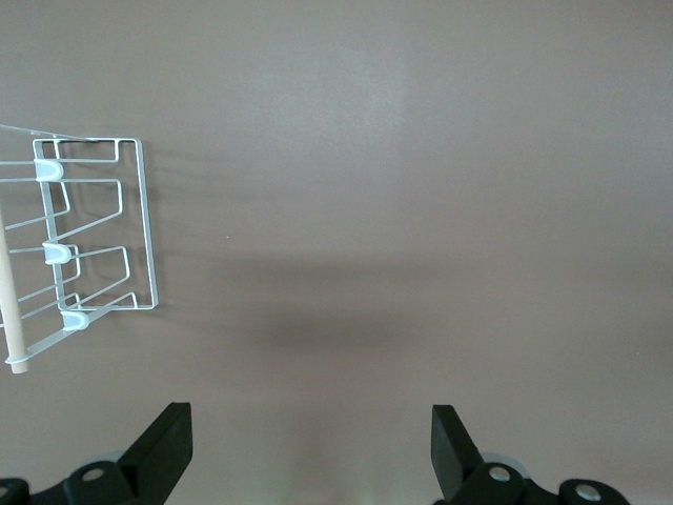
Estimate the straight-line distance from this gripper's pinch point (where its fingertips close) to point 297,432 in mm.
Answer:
491

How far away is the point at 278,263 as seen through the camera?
1.824 feet

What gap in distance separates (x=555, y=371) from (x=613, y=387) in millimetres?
93

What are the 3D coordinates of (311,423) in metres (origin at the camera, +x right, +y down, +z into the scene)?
(-0.042, 0.248, 0.606)

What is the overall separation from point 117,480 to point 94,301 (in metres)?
0.540

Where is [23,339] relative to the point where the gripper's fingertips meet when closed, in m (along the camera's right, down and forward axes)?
(-0.308, 0.021, 0.242)

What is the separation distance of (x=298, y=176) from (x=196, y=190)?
5.35 inches

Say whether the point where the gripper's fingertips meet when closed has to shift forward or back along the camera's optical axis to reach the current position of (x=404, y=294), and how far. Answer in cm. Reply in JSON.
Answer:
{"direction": "forward", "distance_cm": 40.2}

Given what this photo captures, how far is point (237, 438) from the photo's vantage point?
2.001 feet

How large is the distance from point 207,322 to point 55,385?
25.0 centimetres

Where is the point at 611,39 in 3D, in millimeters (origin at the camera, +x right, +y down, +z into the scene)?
(337, -270, 501)

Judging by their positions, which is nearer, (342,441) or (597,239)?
(597,239)

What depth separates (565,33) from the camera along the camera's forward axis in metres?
0.499

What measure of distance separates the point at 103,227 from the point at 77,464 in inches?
14.67

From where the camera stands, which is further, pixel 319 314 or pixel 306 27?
pixel 319 314

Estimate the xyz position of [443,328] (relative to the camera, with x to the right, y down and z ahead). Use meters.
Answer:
(0.146, 0.102, 0.577)

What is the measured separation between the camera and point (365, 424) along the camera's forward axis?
607mm

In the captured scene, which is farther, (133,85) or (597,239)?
(597,239)

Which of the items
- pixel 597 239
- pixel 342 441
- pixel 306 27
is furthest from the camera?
pixel 342 441

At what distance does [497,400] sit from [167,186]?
1.825 feet

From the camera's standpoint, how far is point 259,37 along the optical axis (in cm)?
49.8

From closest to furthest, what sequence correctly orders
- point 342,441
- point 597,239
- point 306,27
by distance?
point 306,27
point 597,239
point 342,441

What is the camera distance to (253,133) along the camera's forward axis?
1.708ft

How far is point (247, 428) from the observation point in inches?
23.90

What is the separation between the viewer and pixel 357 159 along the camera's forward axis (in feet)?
1.734

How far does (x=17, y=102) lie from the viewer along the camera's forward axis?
51.0 cm

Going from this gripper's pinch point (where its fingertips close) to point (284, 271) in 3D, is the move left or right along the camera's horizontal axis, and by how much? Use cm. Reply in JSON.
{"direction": "left", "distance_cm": 6.5}
